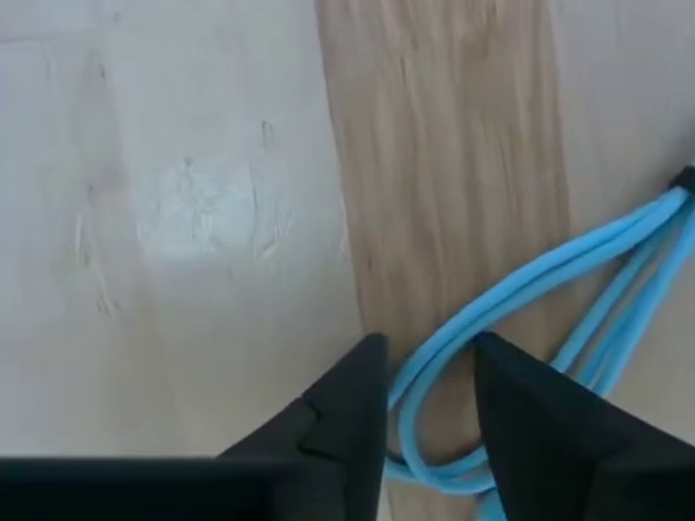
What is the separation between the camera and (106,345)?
0.09 m

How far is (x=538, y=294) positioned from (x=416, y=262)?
21 mm

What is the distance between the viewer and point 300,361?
3.46 inches

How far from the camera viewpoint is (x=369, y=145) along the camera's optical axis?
0.264ft

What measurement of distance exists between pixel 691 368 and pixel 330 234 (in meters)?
0.07

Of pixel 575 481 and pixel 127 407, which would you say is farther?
pixel 127 407

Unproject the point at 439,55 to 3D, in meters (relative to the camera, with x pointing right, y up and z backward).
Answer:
(0.014, 0.031, -0.077)

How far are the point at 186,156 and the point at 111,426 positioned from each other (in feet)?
0.17

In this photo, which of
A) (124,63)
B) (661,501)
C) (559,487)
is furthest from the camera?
(124,63)

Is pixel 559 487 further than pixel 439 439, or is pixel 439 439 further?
pixel 439 439

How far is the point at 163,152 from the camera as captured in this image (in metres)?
0.09

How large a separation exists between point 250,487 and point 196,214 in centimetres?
6.0

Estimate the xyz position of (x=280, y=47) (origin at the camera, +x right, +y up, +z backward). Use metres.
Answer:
(-0.010, 0.033, -0.081)

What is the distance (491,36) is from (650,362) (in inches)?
2.45

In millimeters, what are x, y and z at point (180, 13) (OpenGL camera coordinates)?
(-26, 39, -82)

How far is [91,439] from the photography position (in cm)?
9.6

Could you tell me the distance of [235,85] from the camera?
8.3cm

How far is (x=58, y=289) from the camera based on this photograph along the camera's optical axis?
3.61 inches

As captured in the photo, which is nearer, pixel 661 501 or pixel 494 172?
pixel 661 501

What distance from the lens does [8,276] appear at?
9.2 centimetres

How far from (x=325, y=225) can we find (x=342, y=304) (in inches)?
0.53

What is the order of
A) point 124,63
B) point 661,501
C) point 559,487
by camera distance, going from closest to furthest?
point 661,501
point 559,487
point 124,63

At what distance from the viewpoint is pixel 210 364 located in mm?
91
